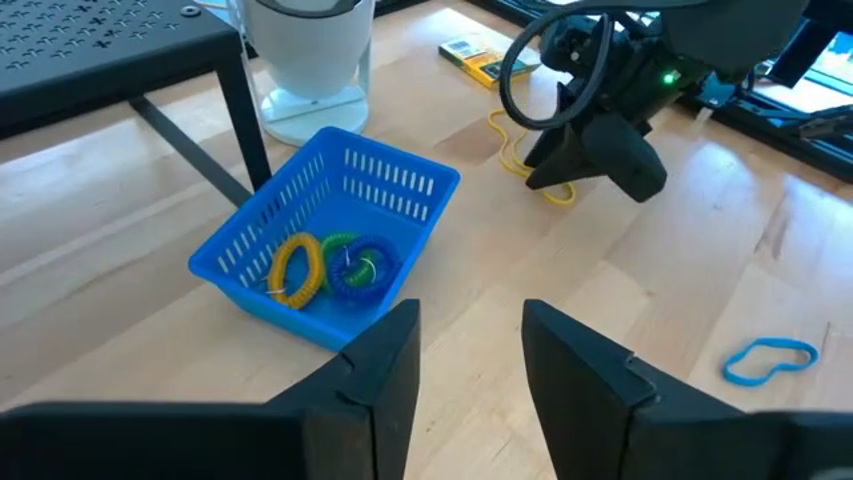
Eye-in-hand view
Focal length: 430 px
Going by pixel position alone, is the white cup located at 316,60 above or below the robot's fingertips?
Above.
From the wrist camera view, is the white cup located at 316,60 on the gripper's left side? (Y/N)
Y.
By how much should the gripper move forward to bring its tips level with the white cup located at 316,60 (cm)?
27.3
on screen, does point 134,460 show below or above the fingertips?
Below.
